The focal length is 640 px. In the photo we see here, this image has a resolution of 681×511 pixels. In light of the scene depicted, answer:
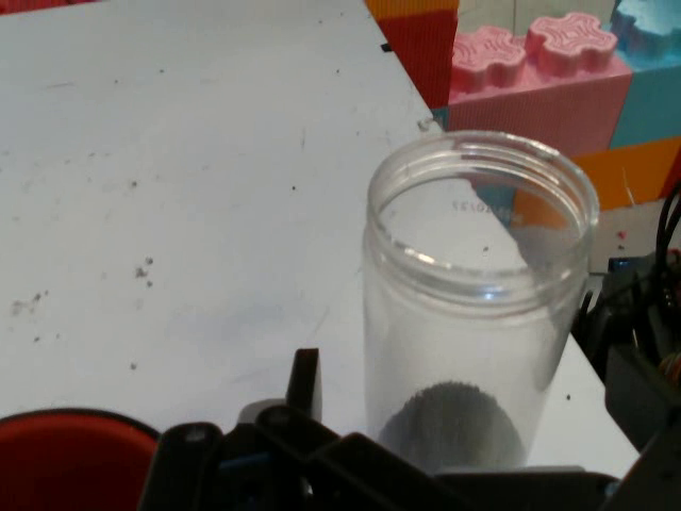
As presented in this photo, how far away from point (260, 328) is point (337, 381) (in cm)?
5.9

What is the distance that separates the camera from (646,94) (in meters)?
1.025

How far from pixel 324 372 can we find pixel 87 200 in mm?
230

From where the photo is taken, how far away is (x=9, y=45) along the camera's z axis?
638mm

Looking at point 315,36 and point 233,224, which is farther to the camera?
point 315,36

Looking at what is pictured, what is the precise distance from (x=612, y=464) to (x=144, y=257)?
29.9cm

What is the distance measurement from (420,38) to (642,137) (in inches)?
18.43

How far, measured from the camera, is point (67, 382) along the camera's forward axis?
1.174 ft

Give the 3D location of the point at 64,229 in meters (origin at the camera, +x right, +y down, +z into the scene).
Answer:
(-0.190, -0.018, 0.446)

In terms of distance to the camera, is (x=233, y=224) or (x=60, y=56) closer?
(x=233, y=224)

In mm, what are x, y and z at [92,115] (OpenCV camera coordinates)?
(-208, -118, 543)

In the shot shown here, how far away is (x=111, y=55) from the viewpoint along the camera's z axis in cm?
61.3

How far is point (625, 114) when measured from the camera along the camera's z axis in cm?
104.8

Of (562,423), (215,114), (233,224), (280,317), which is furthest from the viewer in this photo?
(215,114)

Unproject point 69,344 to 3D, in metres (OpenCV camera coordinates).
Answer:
(-0.157, 0.051, 0.376)

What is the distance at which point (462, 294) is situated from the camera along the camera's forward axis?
169 millimetres

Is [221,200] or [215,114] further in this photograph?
[215,114]

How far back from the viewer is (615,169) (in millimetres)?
1146

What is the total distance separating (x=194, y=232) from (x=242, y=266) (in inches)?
1.95

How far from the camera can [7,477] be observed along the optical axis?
0.281m

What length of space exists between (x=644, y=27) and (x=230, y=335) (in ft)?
2.976

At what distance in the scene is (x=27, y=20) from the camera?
67.4 cm

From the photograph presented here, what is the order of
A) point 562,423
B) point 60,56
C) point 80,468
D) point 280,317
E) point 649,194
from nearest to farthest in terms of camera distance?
1. point 80,468
2. point 562,423
3. point 280,317
4. point 60,56
5. point 649,194
